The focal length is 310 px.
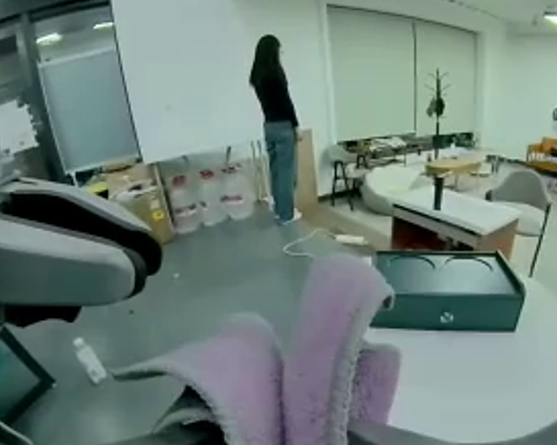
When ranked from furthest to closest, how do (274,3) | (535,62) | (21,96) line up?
(535,62), (274,3), (21,96)

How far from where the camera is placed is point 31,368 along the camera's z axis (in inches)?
42.86

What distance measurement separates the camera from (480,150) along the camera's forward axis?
5.16m

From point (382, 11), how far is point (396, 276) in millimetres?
4736

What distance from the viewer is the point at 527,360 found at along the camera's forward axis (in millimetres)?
345

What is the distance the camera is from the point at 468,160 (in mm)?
4141

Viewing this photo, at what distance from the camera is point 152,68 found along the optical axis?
2.96 metres

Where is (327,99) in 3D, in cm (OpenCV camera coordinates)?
(61.7, -158.8, 383.7)

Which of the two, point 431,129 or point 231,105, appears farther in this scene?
point 431,129

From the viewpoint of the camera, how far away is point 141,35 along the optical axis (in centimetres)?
282.4

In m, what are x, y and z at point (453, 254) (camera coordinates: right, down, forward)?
(0.329, 0.053, 0.527)

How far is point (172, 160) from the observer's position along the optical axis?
2.92 meters

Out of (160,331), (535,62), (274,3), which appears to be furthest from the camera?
(535,62)

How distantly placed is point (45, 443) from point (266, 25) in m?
4.05

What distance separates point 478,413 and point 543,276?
255.1cm

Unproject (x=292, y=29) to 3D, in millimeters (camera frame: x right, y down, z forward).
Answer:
(161, -2310, 3434)

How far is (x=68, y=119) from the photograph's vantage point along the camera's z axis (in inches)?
116.52

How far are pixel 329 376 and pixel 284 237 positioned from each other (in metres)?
2.44

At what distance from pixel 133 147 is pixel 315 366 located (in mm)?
3716

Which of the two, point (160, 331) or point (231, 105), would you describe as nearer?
point (160, 331)

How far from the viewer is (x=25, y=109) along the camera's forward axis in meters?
2.75

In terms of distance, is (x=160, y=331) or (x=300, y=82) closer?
(x=160, y=331)

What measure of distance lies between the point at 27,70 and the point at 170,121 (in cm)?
170.7
